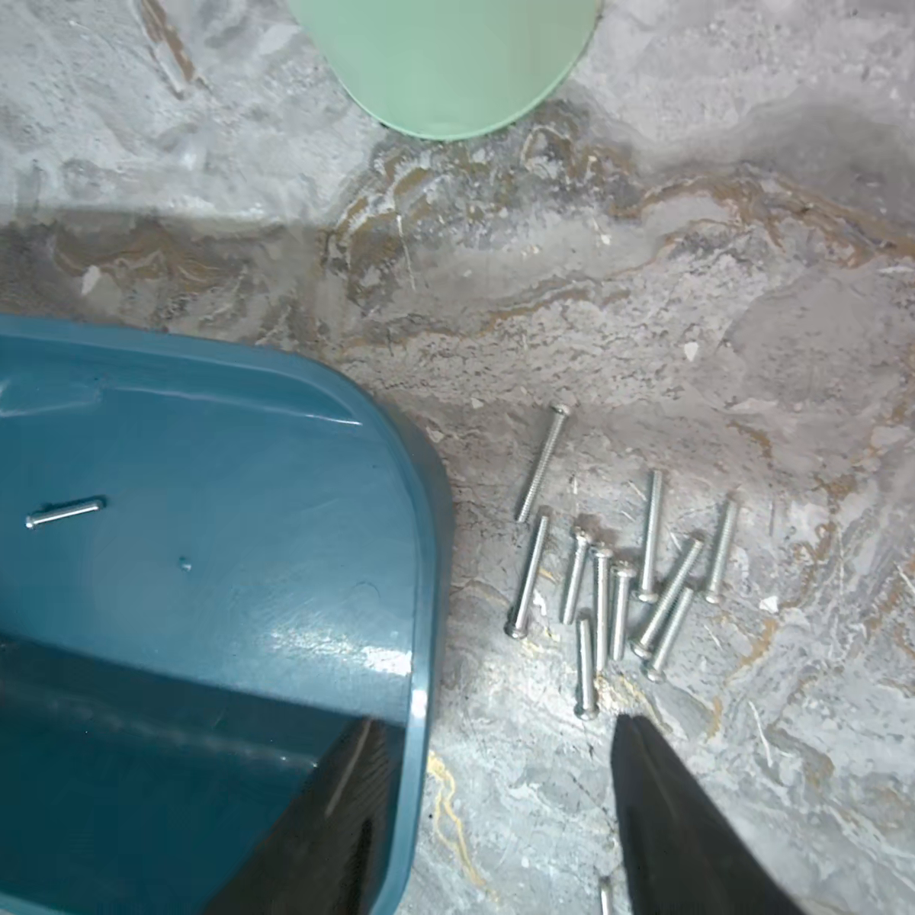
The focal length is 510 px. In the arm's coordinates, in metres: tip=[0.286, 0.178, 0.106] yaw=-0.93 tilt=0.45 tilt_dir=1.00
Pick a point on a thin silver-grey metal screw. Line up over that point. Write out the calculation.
Thin silver-grey metal screw: pixel (560, 411)
Going straight down, the gripper lands at: (551, 588)
Error right in the image ≈ 0.002 m
Error up in the image ≈ 0.061 m
Image right, in the arm's axes = (cos(yaw), sin(yaw)) = (cos(-0.93), sin(-0.93)) = (0.598, -0.802)
Image up, in the arm's axes = (-sin(yaw), cos(yaw)) = (0.802, 0.598)
Move = error right · image right + error up · image up = 0.002 · (0.598, -0.802) + 0.061 · (0.802, 0.598) = (0.050, 0.035) m
Goal = tip + move = (0.286, 0.178) + (0.050, 0.035) = (0.336, 0.213) m
Distance to move = √(0.050² + 0.035²) = 0.061 m
Already lined up (within 0.02 m)? 0.061 ≥ 0.02, so no
